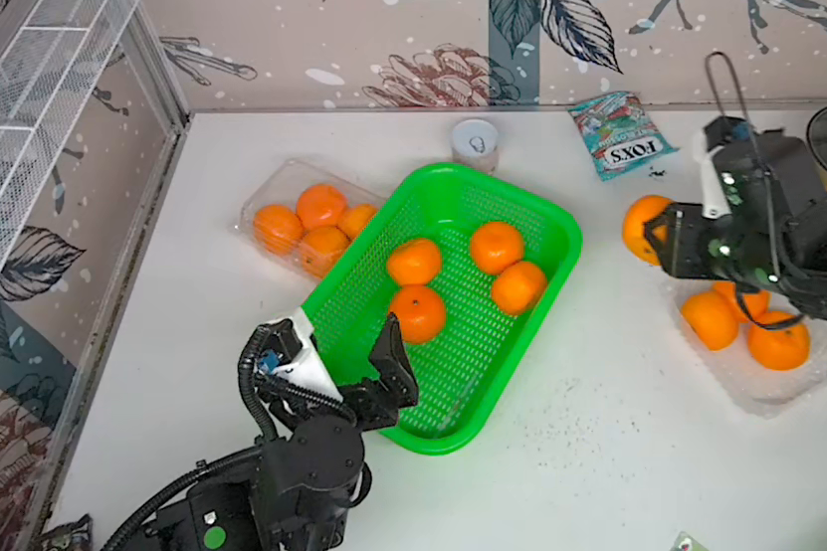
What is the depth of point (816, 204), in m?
0.527
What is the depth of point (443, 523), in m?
0.816
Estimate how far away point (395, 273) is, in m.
0.980
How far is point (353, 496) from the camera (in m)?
0.524
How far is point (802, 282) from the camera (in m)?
0.492
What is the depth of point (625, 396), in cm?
91.3
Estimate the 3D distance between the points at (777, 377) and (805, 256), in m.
0.469
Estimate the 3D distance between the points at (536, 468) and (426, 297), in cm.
24.7
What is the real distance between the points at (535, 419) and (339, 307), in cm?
28.4
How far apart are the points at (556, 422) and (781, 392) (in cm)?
28.4
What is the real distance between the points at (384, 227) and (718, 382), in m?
0.478
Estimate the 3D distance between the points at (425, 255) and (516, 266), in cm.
12.2
